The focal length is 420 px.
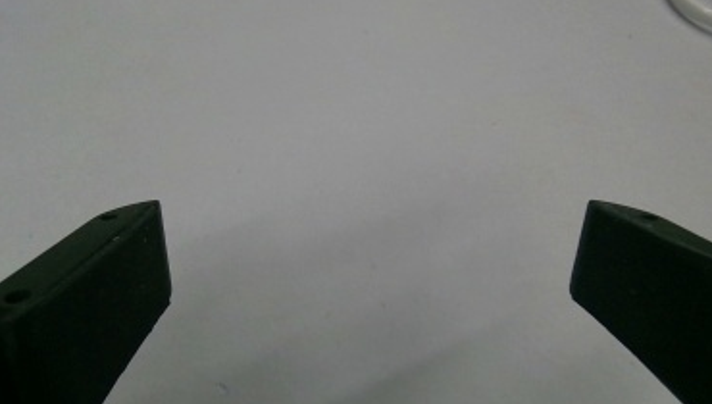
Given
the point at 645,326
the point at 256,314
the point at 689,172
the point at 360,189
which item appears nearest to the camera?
the point at 645,326

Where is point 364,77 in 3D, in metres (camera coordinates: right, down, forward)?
(0.004, -0.056, 0.190)

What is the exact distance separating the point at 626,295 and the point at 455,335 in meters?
0.06

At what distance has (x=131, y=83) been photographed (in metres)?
0.17

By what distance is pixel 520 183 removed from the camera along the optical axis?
0.17 m

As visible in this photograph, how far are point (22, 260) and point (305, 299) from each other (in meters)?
0.09

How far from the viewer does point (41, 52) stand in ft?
0.59

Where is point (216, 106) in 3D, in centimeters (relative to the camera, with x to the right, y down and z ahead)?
(-5.8, -4.0, 17.3)

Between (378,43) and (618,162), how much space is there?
0.390 ft

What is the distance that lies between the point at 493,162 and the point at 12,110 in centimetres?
19.3

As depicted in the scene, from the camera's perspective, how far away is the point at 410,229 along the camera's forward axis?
0.15 m

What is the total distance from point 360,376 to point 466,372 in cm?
3.2

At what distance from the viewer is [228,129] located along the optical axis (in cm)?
16.7

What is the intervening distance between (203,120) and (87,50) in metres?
0.07

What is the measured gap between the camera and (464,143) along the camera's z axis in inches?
6.84

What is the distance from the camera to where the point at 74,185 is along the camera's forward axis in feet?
0.48

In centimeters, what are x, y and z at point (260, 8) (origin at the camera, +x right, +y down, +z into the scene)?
(-4.8, -9.7, 21.0)

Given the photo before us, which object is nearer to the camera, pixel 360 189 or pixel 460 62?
pixel 360 189

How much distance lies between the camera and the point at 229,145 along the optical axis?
0.16 metres

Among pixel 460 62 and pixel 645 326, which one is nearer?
pixel 645 326

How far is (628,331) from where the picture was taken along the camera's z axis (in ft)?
0.27

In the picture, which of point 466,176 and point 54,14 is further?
point 54,14

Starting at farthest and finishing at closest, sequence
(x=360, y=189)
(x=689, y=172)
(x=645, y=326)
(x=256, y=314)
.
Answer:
(x=689, y=172)
(x=360, y=189)
(x=256, y=314)
(x=645, y=326)
